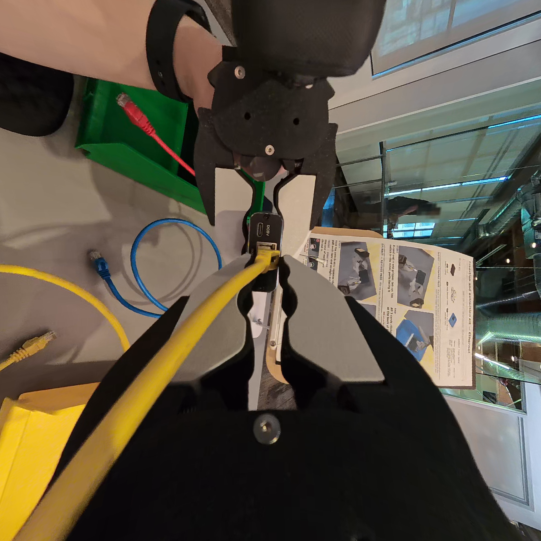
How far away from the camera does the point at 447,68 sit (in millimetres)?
2507

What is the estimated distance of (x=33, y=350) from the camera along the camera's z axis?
0.250 meters

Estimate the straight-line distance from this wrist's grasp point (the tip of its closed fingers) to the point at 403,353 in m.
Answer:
0.092

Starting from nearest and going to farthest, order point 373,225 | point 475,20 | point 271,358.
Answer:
point 271,358 → point 475,20 → point 373,225

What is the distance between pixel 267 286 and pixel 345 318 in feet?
0.244

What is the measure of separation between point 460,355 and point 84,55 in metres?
0.715

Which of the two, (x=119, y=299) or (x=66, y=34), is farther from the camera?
(x=119, y=299)

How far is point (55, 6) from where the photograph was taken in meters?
0.161

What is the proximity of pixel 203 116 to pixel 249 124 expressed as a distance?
0.028m

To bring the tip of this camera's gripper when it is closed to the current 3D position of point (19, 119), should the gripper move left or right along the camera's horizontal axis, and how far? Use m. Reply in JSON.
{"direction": "left", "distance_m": 0.260}

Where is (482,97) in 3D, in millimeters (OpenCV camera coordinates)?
(2388, -1950, 2557)

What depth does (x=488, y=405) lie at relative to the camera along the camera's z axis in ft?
9.378

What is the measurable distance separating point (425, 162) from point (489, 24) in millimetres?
2047

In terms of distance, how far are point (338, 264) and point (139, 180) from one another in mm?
395

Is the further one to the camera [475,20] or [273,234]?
[475,20]

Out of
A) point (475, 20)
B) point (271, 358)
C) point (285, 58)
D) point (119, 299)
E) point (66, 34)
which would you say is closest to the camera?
point (285, 58)

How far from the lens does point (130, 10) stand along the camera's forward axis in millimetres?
165

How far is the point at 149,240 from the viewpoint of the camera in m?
0.377

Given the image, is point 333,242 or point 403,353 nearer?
point 403,353

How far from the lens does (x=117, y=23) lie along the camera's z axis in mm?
168

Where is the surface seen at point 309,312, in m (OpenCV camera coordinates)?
(0.015, 0.016, 0.087)

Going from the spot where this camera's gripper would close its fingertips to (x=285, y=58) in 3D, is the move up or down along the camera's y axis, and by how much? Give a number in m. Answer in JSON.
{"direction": "up", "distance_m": 0.056}

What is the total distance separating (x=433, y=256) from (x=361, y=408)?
539 millimetres

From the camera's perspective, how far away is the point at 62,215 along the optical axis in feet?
0.920

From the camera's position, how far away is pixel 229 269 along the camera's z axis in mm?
113

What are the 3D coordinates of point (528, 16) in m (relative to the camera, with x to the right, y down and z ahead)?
(2.371, -2.334, 2.088)

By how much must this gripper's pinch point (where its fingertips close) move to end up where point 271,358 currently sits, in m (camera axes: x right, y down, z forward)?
(0.003, 0.190, 0.328)
